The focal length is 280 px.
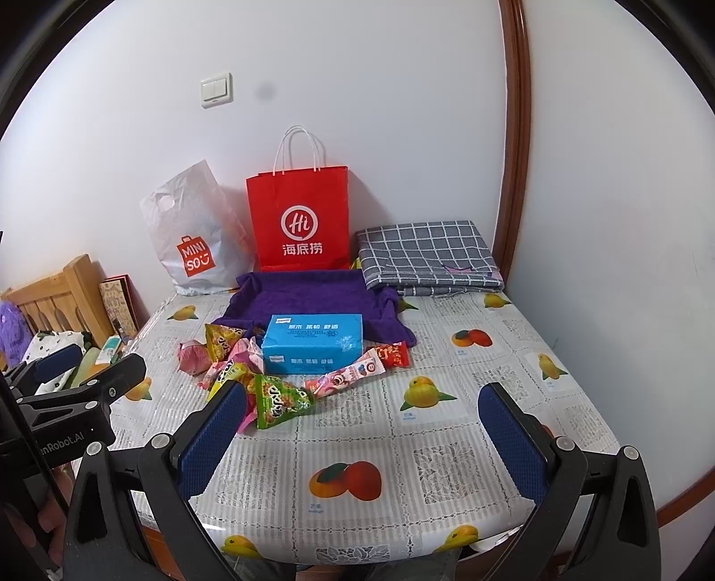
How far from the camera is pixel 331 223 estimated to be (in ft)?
1.993

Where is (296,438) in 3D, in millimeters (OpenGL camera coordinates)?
(-86, -173, -319)

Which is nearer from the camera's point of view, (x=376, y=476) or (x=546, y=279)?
(x=376, y=476)

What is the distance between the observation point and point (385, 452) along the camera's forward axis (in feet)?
1.008

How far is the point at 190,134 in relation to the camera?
52.3cm

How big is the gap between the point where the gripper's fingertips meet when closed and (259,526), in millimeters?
251

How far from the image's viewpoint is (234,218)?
0.617 m

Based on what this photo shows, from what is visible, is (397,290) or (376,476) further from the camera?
(397,290)

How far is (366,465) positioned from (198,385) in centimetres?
29.1

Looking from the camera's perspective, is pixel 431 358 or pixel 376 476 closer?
pixel 376 476

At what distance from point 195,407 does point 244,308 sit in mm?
267

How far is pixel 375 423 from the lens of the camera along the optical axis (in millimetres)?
342

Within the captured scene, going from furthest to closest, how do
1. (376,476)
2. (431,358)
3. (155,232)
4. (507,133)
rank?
(507,133), (155,232), (431,358), (376,476)

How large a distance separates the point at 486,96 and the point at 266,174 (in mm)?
619

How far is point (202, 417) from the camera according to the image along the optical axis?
77 mm

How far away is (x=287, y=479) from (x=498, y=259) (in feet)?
2.687

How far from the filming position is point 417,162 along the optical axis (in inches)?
25.56

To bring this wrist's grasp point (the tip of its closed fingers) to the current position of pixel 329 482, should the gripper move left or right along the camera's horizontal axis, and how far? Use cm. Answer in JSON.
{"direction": "left", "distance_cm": 4.0}

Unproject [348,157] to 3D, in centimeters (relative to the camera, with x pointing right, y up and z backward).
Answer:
(-3.7, 37.2, -62.8)

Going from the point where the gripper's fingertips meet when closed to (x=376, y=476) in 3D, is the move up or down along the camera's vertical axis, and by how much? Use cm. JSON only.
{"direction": "down", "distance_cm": 16.6}

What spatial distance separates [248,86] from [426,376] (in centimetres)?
76.4

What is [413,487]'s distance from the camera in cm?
26.5

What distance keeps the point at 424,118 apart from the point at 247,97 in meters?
0.455

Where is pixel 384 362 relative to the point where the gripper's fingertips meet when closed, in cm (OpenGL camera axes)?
(3.2, -5.5, -29.6)

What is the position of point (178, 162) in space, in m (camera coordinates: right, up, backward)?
(-0.508, 0.389, -0.561)

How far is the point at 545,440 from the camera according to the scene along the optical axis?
0.213 ft

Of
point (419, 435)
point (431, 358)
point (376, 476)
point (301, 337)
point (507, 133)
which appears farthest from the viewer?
point (507, 133)
